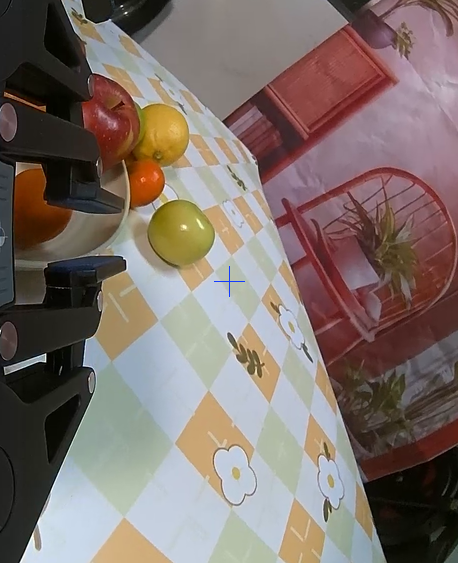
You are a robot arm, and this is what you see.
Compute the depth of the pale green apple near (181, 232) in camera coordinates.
0.254 m
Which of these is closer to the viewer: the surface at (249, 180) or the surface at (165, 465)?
the surface at (165, 465)
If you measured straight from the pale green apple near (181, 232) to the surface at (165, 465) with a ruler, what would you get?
0.153 m
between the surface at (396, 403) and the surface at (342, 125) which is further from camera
the surface at (396, 403)
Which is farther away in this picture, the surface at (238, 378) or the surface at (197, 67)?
the surface at (197, 67)
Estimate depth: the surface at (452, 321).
0.909 m
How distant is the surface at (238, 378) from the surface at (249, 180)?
0.432 m
